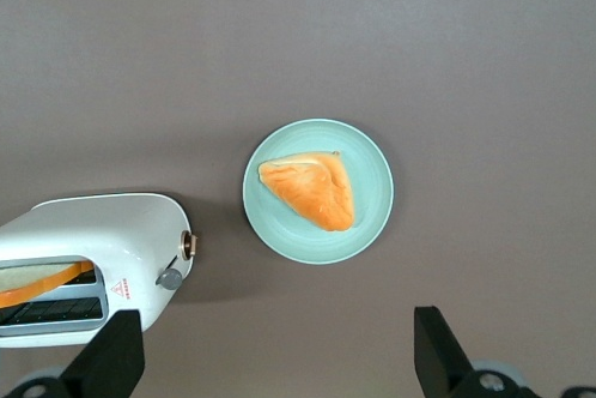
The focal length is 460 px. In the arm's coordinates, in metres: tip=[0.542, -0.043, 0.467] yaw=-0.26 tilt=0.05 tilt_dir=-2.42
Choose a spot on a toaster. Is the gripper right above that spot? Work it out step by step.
Toaster: pixel (103, 227)
Where the gripper would land: (316, 125)
Error right in the image: about -0.232 m
Error up in the image: about -0.092 m
Image right, in the arm's axes = (cos(yaw), sin(yaw)) = (cos(-0.26), sin(-0.26)) = (0.966, -0.257)
Image up, in the arm's axes = (-sin(yaw), cos(yaw)) = (0.257, 0.966)
Move = error right * image right + error up * image up = -0.232 * (0.966, -0.257) + (-0.092) * (0.257, 0.966) = (-0.248, -0.029) m
Target = tip + move = (0.542, -0.043) + (-0.248, -0.029) = (0.294, -0.072) m
Distance to move = sqrt((-0.248)^2 + (-0.029)^2) = 0.250 m
Lined up (within 0.02 m)? 0.250 >= 0.02, so no
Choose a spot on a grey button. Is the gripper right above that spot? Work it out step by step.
Grey button: pixel (171, 277)
Where the gripper would land: (316, 125)
Error right in the image: about -0.158 m
Error up in the image: about -0.148 m
Image right, in the arm's axes = (cos(yaw), sin(yaw)) = (cos(-0.26), sin(-0.26)) = (0.966, -0.257)
Image up, in the arm's axes = (-sin(yaw), cos(yaw)) = (0.257, 0.966)
Move = error right * image right + error up * image up = -0.158 * (0.966, -0.257) + (-0.148) * (0.257, 0.966) = (-0.191, -0.102) m
Target = tip + move = (0.542, -0.043) + (-0.191, -0.102) = (0.351, -0.145) m
Distance to move = sqrt((-0.191)^2 + (-0.102)^2) = 0.217 m
Lined up (within 0.02 m)? 0.217 >= 0.02, so no
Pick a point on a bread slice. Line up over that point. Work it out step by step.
Bread slice: pixel (13, 284)
Where the gripper would land: (316, 125)
Error right in the image: about -0.285 m
Error up in the image: about -0.120 m
Image right, in the arm's axes = (cos(yaw), sin(yaw)) = (cos(-0.26), sin(-0.26)) = (0.966, -0.257)
Image up, in the arm's axes = (-sin(yaw), cos(yaw)) = (0.257, 0.966)
Move = error right * image right + error up * image up = -0.285 * (0.966, -0.257) + (-0.120) * (0.257, 0.966) = (-0.306, -0.043) m
Target = tip + move = (0.542, -0.043) + (-0.306, -0.043) = (0.236, -0.086) m
Distance to move = sqrt((-0.306)^2 + (-0.043)^2) = 0.309 m
Already lined up (within 0.02 m)? 0.309 >= 0.02, so no
